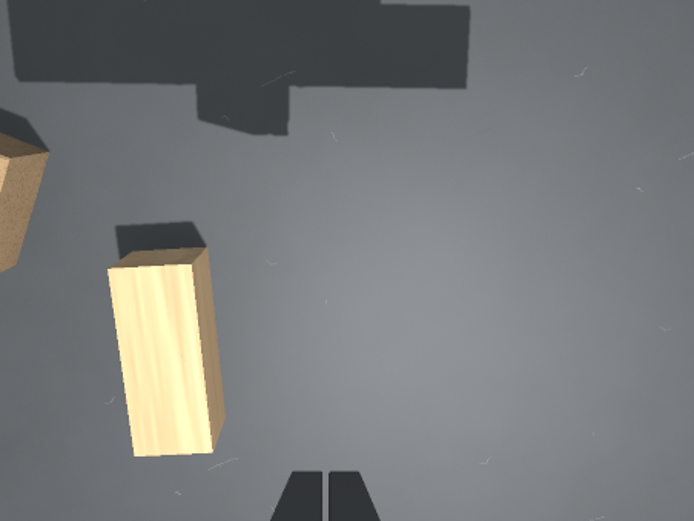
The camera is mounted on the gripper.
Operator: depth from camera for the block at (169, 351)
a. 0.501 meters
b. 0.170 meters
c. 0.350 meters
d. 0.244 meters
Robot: d. 0.244 meters
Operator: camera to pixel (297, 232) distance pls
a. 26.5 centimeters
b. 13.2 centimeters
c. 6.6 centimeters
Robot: a. 26.5 centimeters
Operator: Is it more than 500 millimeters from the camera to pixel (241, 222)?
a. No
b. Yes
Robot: a. No
